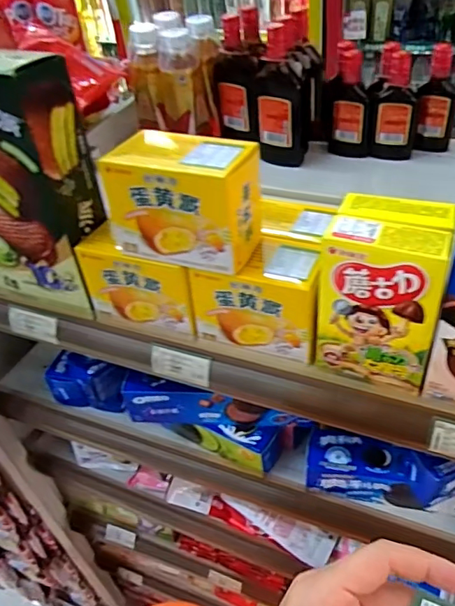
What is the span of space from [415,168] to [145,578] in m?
0.925

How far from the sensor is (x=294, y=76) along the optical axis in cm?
72.8

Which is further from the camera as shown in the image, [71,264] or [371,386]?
[71,264]

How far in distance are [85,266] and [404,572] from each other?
0.347 metres

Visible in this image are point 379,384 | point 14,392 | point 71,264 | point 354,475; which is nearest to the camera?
point 379,384

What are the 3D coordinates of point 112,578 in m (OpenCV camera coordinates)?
(-0.252, 0.607, 1.140)

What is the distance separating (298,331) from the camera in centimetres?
41.5

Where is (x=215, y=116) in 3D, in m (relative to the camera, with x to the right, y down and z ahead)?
(-0.020, -0.326, 0.882)

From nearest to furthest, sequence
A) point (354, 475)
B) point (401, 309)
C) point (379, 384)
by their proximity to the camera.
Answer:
point (401, 309)
point (379, 384)
point (354, 475)

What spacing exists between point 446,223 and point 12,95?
328 mm

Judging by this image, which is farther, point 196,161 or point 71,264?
point 71,264

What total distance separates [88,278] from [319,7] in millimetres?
1784

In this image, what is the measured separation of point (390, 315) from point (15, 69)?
12.62 inches

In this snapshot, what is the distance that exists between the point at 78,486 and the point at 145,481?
0.213 m

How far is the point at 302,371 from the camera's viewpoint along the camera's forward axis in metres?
0.449

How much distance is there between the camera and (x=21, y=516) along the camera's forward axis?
793 mm

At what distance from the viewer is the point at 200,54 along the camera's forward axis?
824 mm

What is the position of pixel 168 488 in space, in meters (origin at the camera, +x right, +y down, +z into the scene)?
(-0.079, 0.253, 0.699)

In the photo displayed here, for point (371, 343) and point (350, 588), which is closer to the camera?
point (350, 588)

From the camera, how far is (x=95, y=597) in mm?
1031

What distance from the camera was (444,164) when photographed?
78.2 centimetres

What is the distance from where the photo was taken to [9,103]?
0.389 metres

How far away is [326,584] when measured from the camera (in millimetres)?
250
